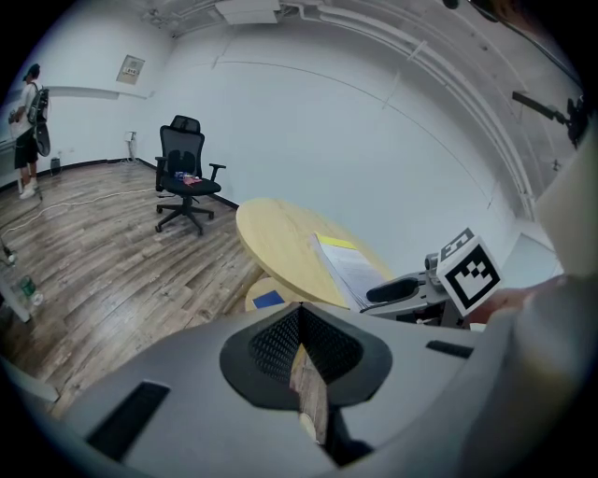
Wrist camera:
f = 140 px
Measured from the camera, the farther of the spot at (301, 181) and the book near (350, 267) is the spot at (301, 181).
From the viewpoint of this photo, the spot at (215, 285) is 0.91 m away.
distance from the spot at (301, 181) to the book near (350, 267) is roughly 1.62 m
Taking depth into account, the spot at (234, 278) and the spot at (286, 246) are 0.91 m apart.
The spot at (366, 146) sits 1.46 m from the camera.
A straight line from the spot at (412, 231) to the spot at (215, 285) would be 2.46 m long.
